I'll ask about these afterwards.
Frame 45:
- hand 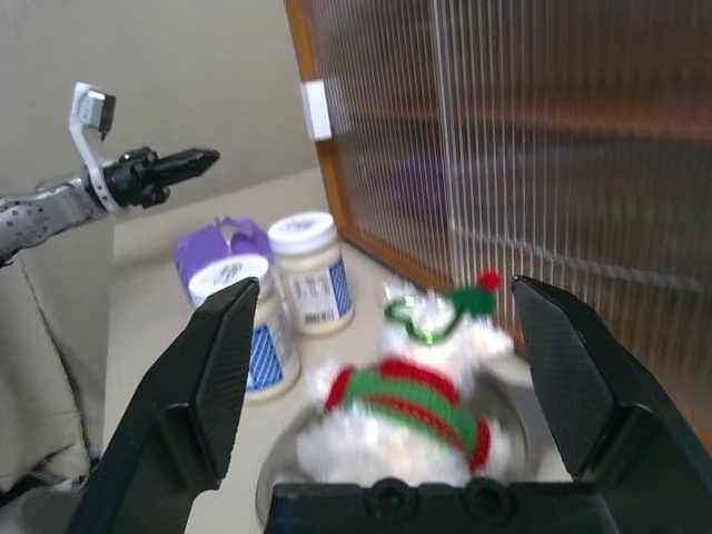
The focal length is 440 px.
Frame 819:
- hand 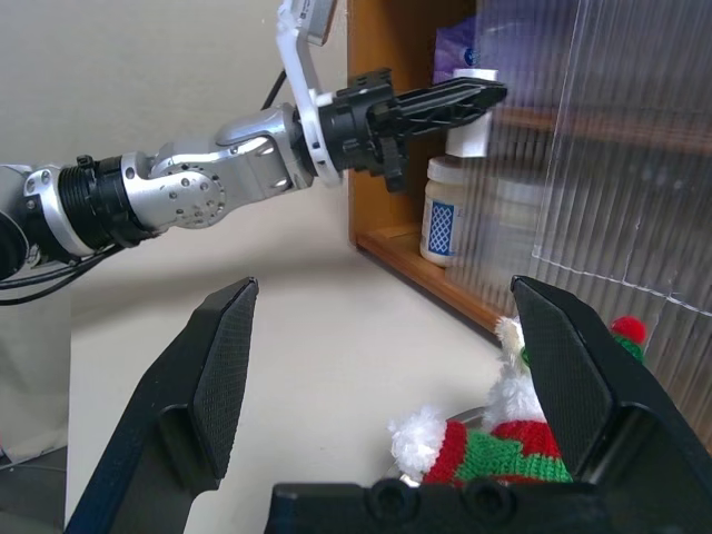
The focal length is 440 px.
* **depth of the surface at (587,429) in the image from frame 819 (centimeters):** 7
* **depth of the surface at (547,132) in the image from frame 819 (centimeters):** 26
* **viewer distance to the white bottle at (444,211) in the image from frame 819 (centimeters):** 35
